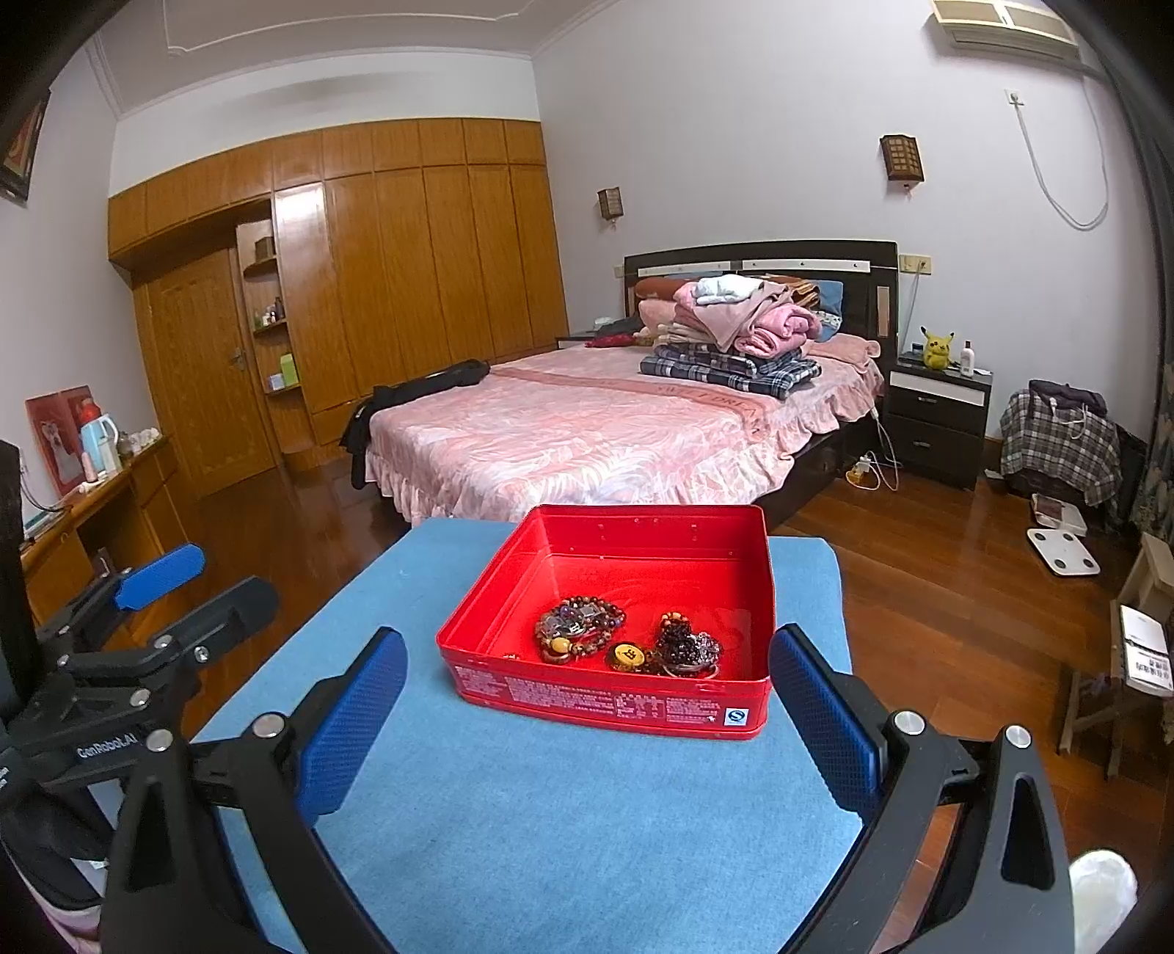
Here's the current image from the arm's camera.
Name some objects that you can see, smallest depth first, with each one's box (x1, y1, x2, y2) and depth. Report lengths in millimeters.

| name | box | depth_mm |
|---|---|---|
| beaded bracelet | [535, 596, 626, 665] | 386 |
| red box | [437, 506, 774, 740] | 469 |
| pink bed | [366, 348, 883, 525] | 1148 |
| plaid folded blanket | [640, 356, 821, 400] | 1266 |
| yellow pikachu toy | [921, 326, 955, 371] | 1378 |
| plaid folded blanket | [655, 343, 802, 378] | 1422 |
| black nightstand | [883, 360, 993, 489] | 1451 |
| wooden wardrobe | [109, 118, 566, 495] | 2415 |

